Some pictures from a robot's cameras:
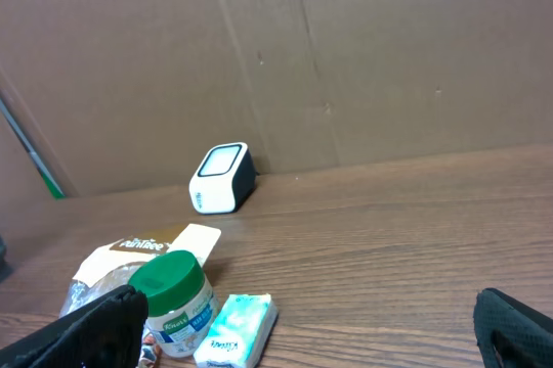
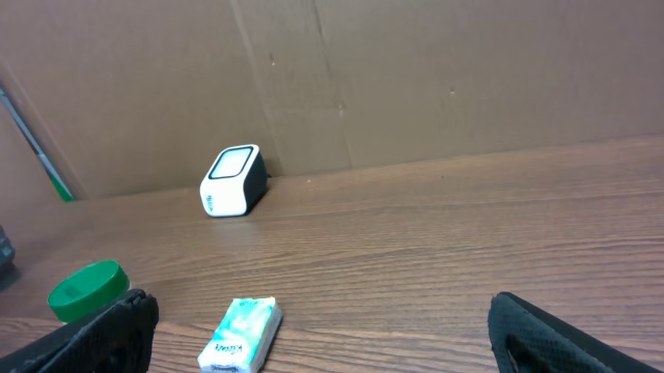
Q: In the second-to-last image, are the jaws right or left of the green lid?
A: right
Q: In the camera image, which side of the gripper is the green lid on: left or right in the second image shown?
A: left
